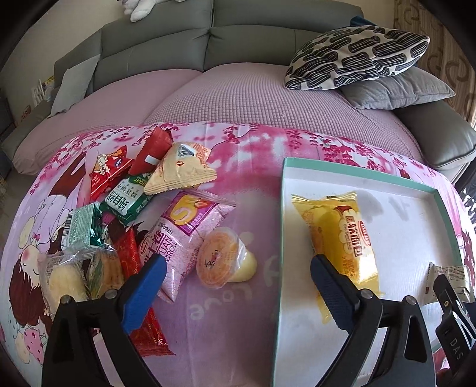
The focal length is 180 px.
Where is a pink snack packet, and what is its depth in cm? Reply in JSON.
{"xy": [181, 238], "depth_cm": 14.1}
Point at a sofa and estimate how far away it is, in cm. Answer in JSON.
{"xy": [238, 89], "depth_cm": 36.2}
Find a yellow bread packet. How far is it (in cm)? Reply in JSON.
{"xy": [342, 238], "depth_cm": 11.1}
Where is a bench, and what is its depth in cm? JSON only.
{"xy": [247, 185], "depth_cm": 20.6}
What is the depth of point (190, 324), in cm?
12.3
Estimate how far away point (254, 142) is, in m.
0.248
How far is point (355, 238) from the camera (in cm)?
10.8
